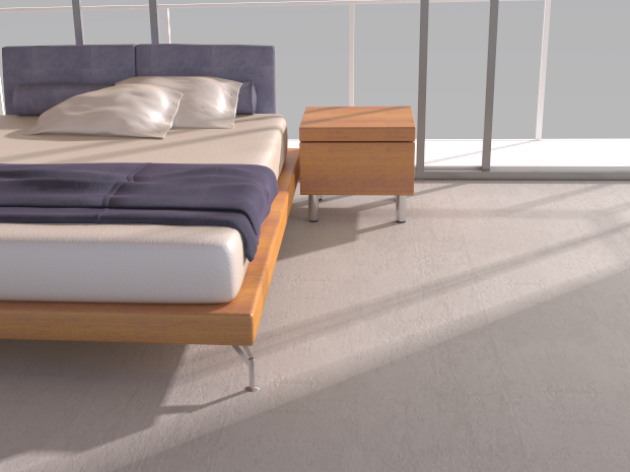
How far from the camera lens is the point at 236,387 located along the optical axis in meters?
3.37

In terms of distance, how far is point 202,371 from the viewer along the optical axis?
11.4 ft

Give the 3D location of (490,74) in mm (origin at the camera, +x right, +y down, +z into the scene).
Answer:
(1096, -1012, 5706)

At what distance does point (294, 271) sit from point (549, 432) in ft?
5.56

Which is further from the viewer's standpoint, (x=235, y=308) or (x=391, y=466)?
(x=235, y=308)

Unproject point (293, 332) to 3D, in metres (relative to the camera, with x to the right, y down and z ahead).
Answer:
(-0.09, 0.41, 3.81)

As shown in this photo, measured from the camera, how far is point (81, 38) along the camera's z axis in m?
5.73

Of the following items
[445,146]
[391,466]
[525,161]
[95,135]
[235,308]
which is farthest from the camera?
[445,146]

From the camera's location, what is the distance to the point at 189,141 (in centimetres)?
464

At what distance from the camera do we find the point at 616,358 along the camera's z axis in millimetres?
3582

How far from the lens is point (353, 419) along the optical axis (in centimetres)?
316

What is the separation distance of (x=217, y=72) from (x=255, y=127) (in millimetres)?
608

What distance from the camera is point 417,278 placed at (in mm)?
4355

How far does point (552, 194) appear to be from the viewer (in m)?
5.60

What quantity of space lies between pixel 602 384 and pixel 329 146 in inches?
82.7

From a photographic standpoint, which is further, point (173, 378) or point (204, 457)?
point (173, 378)

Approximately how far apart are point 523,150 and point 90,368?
150 inches

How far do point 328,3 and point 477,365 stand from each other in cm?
356

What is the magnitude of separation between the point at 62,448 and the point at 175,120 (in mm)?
2378

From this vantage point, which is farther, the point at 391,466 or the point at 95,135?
the point at 95,135

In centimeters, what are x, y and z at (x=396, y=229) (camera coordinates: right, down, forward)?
(45, -3, 502)

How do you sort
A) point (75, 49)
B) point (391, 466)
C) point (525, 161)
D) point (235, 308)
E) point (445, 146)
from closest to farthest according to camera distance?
point (391, 466) → point (235, 308) → point (75, 49) → point (525, 161) → point (445, 146)

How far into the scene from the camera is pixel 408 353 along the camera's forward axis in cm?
362
